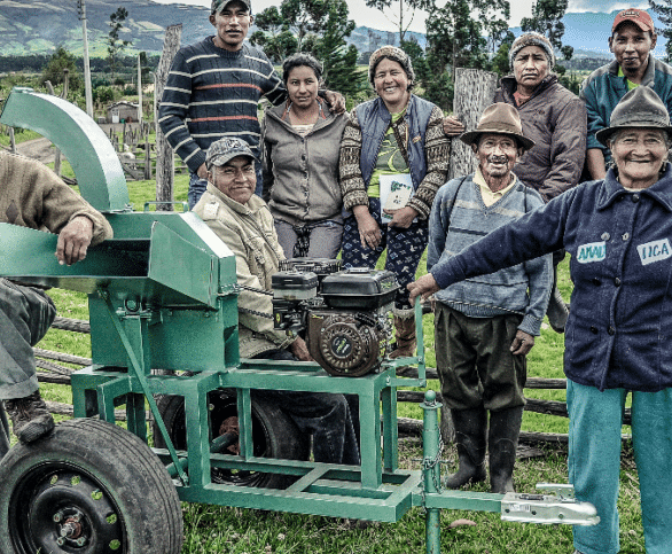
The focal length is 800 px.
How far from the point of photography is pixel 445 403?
4.65m

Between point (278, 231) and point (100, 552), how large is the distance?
7.77ft

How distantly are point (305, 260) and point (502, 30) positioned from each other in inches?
3094

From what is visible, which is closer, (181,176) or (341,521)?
(341,521)

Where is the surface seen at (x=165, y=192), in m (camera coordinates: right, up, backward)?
(-1.56, 0.78, -7.38)

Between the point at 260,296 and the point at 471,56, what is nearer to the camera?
the point at 260,296

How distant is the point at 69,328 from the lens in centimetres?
691

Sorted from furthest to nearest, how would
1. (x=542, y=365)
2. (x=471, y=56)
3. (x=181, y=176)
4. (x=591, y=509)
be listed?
(x=471, y=56)
(x=181, y=176)
(x=542, y=365)
(x=591, y=509)

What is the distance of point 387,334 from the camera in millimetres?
3742

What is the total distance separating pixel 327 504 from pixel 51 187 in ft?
6.68

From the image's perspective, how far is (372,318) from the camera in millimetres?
3666

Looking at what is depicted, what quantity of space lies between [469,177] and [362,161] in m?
0.89

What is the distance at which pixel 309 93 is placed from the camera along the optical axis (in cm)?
524

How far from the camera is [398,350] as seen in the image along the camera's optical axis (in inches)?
217

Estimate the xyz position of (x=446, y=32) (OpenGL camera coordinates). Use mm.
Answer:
(7739, 17082, -56091)

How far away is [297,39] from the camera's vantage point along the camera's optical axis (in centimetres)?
5572

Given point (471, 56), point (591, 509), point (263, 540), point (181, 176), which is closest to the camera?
point (591, 509)

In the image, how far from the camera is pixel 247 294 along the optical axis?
13.9 feet

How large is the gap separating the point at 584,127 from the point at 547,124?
0.22 metres

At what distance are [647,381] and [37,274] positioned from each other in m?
2.70

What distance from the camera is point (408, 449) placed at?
233 inches

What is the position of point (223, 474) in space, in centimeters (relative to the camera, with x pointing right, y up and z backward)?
(-63, -110, -452)

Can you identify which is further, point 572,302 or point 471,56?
point 471,56
